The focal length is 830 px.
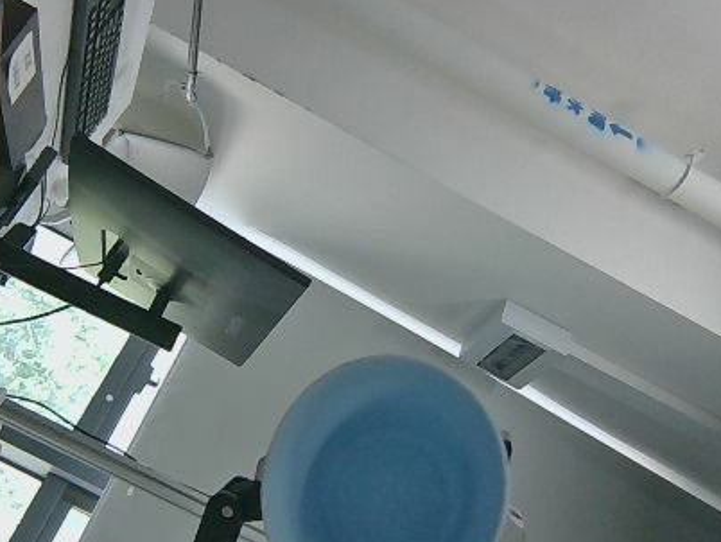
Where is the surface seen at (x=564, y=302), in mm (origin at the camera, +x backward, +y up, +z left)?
(-2587, -97, -616)

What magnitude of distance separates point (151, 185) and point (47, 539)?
6.250ft

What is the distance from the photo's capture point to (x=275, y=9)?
2.43 m

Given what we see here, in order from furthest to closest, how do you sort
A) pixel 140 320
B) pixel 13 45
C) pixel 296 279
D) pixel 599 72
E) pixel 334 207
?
pixel 599 72
pixel 334 207
pixel 140 320
pixel 296 279
pixel 13 45

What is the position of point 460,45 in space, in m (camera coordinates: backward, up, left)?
(-2.462, 0.649, -0.284)

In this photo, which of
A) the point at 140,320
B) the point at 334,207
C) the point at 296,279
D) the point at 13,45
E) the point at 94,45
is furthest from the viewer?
the point at 334,207

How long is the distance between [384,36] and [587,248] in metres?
0.85

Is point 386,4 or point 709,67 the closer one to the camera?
point 386,4

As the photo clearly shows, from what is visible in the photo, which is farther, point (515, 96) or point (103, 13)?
point (515, 96)

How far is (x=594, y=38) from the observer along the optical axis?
8.838ft

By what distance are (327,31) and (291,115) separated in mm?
294

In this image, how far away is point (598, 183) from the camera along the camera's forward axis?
2546 mm

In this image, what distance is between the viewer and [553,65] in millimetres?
2771

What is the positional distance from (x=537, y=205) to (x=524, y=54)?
0.58 meters

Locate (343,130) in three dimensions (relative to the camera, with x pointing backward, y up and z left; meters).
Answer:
(-2.336, 0.391, 0.049)

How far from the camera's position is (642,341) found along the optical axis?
2.62m

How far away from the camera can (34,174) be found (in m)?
1.13

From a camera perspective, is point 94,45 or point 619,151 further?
point 619,151

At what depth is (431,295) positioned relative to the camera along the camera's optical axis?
278.4 centimetres

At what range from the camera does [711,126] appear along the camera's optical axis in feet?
9.21

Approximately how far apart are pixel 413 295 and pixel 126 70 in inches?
58.53

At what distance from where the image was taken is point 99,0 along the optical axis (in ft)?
3.85

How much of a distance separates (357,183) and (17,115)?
1608 millimetres
